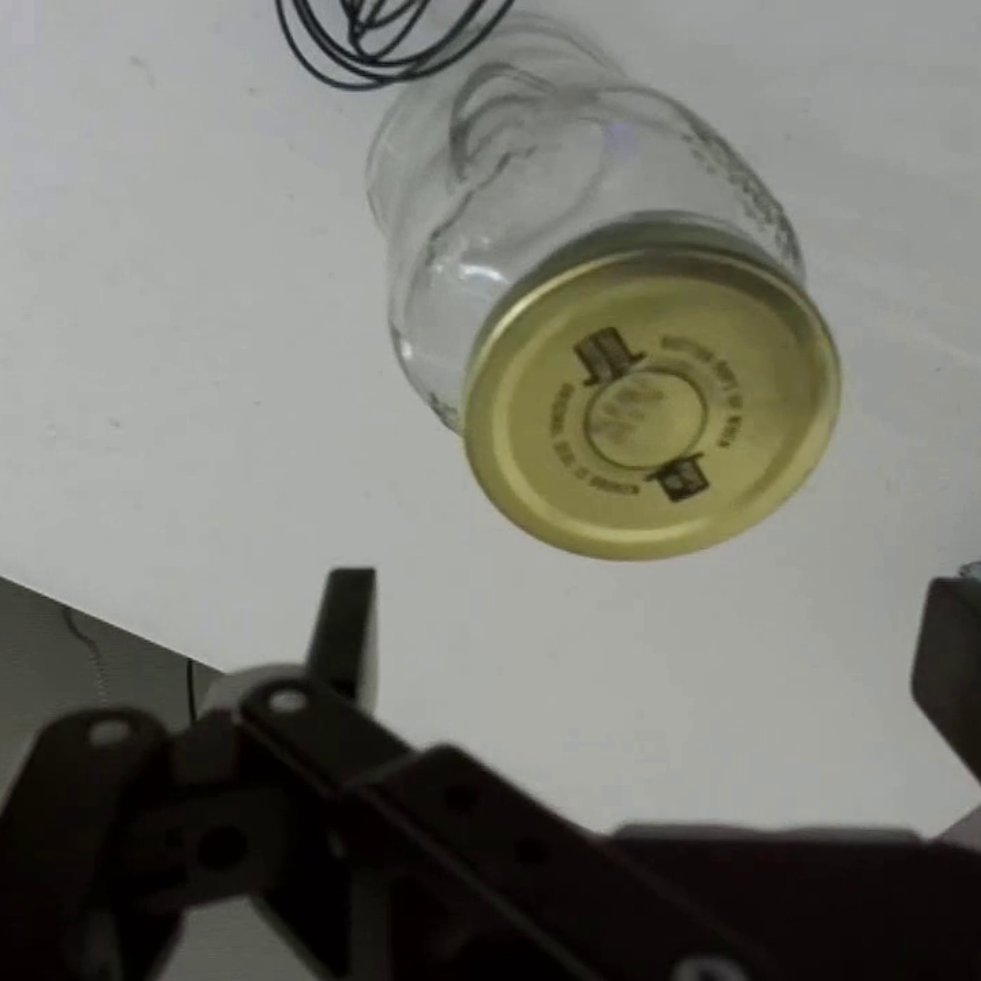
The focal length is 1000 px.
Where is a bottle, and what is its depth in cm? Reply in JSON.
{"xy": [612, 338], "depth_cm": 16.2}
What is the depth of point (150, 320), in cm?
34.1
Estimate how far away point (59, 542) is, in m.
0.384
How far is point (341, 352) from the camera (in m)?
0.354
